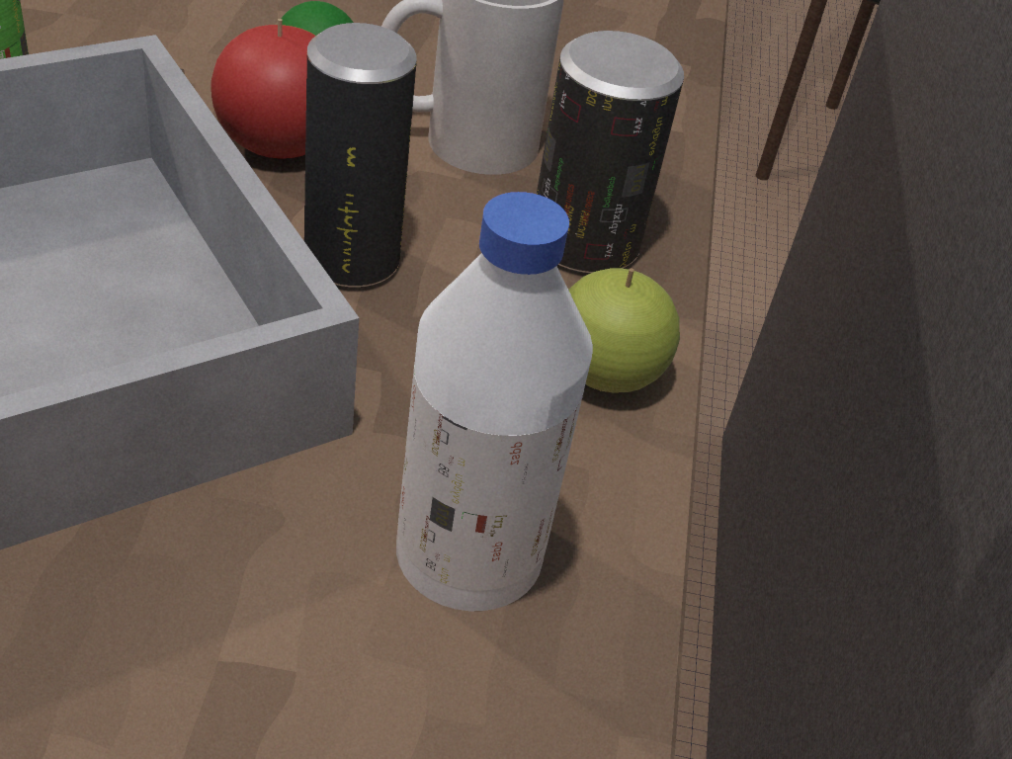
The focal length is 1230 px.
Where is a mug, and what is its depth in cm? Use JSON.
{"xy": [487, 79], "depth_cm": 71.8}
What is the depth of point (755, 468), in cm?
162.0
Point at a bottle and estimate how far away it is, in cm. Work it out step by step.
Position in the image: (492, 413)
Edge pixels: (413, 382), (576, 420)
Size in the image = √((576 - 413)² + (420 - 382)²) = 167 px
True size ≈ 6.4 cm
Distance from the camera = focal length × true size / size in the image = 1230 × 6.4 / 167 = 47.1 cm
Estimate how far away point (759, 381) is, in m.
1.728
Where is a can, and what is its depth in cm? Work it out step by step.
Position in the image: (608, 143)
Edge pixels: (571, 270), (630, 33)
Size in the image = √((630 - 571)² + (270 - 33)²) = 244 px
True size ≈ 13.3 cm
Distance from the camera = focal length × true size / size in the image = 1230 × 13.3 / 244 = 67.0 cm
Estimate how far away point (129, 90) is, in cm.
69.1
